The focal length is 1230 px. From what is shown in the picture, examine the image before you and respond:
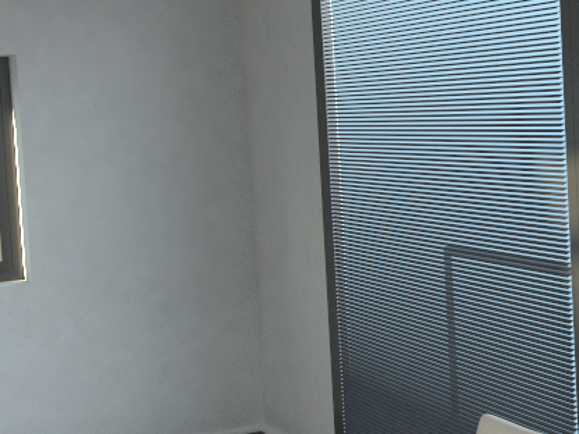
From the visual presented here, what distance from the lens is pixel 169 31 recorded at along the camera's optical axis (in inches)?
244

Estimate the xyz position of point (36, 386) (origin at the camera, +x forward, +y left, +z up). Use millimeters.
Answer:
(6069, 1213, -812)

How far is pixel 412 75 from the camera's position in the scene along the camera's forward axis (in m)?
4.74

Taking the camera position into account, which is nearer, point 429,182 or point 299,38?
point 429,182

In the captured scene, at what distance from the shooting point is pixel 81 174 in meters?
6.09

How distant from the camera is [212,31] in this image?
6292 mm

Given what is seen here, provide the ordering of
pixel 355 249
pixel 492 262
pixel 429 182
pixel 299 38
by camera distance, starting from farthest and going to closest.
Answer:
pixel 299 38 → pixel 355 249 → pixel 429 182 → pixel 492 262

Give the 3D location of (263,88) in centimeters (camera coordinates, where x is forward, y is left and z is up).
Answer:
(614, 13, 64)

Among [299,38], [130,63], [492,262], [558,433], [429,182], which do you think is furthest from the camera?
[130,63]

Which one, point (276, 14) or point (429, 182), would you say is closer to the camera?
point (429, 182)

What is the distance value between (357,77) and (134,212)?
1.58 metres

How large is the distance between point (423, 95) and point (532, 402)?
125 centimetres

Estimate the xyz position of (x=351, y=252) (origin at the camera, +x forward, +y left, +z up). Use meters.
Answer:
(5.37, -0.27, -0.15)

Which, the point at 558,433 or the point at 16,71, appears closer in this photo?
the point at 558,433

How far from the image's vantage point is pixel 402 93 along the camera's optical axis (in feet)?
15.8

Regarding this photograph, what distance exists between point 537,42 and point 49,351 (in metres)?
3.15

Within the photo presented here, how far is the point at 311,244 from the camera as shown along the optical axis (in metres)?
5.76

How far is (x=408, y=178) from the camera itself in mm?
4795

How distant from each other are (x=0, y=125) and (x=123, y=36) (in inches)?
29.0

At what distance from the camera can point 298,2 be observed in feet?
18.5

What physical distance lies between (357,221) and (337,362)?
0.72 m

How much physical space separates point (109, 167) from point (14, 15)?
2.80 ft

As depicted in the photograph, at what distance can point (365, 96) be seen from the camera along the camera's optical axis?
5.13 m
